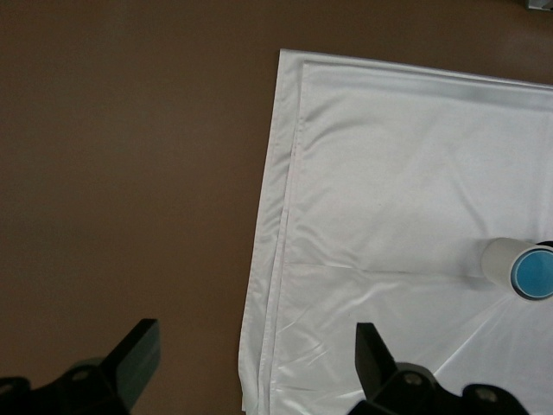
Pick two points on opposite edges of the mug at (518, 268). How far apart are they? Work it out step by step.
Physical size ≈ 8.8 cm
Endpoints: (513, 292), (524, 241)
Size in the image = √((524 − 513)² + (292 − 241)²) = 52 px
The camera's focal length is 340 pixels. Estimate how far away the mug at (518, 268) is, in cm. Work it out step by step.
Distance = focal length × physical size ÷ size in the image = 340 × 8.8 ÷ 52 = 57.5 cm
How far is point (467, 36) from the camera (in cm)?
56.3
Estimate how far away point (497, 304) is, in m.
0.615
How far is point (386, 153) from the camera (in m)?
0.587
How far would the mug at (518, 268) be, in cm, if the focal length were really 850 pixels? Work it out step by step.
Distance = focal length × physical size ÷ size in the image = 850 × 8.8 ÷ 52 = 143.8 cm
